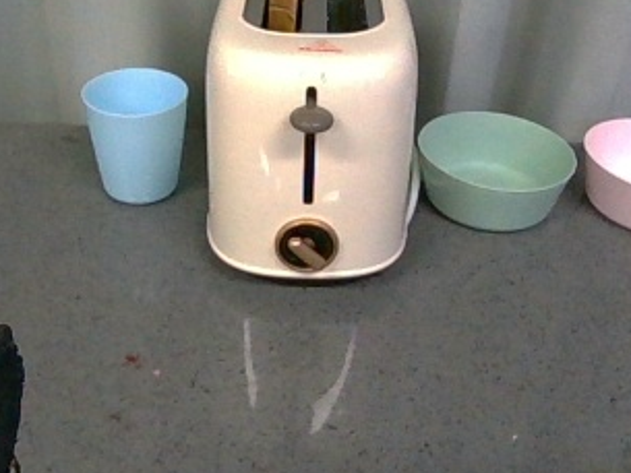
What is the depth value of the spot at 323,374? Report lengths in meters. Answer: Estimated at 0.492 meters.
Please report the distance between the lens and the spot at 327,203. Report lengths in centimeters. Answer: Roughly 50.6 centimeters.
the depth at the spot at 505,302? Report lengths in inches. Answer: 21.8 inches, roughly.
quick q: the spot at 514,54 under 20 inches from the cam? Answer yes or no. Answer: no
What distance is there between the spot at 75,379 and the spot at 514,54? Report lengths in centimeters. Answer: I get 45.5 centimeters.
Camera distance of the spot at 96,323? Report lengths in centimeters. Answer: Around 51.6 centimeters.
